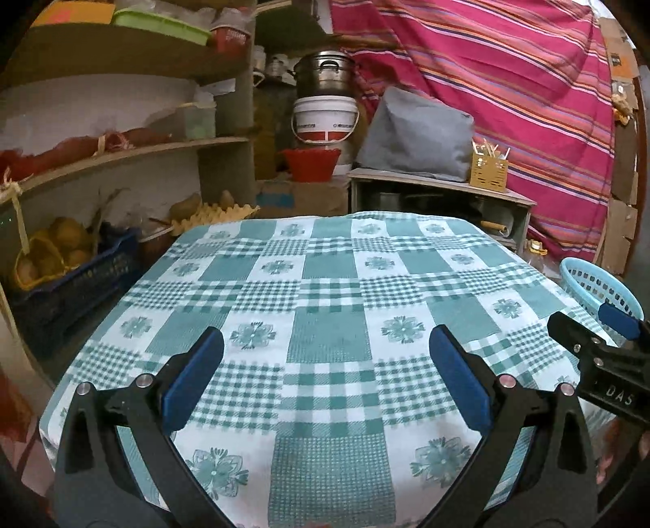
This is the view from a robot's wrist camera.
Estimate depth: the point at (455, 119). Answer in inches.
30.5in
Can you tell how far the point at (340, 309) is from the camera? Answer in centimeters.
29.0cm
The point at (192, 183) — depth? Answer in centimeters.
88.3cm
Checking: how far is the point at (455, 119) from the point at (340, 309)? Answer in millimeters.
918mm
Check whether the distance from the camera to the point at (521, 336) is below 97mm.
No
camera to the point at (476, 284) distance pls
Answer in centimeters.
32.7cm
